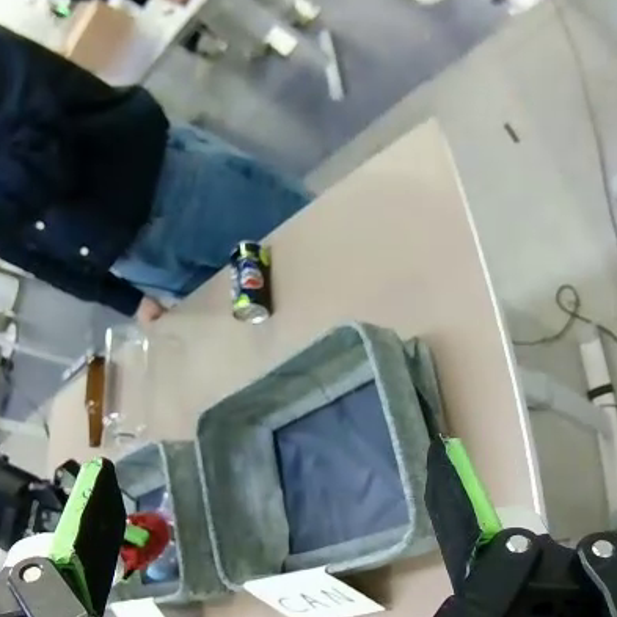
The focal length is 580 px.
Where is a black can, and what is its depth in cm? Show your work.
Pixel: (250, 281)
Endpoints: (250, 242), (253, 322)
Size in pixels = √((253 − 250)² + (322 − 242)²) = 80 px
True size ≈ 11.9 cm
Depth = focal length × true size / size in pixels = 580 × 11.9 / 80 = 86.3 cm
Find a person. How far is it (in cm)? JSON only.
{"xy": [35, 148], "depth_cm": 72.3}
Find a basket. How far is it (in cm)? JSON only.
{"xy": [379, 354], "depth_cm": 51.0}
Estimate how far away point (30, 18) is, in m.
3.80
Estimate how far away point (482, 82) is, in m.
1.67
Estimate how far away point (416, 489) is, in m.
0.46
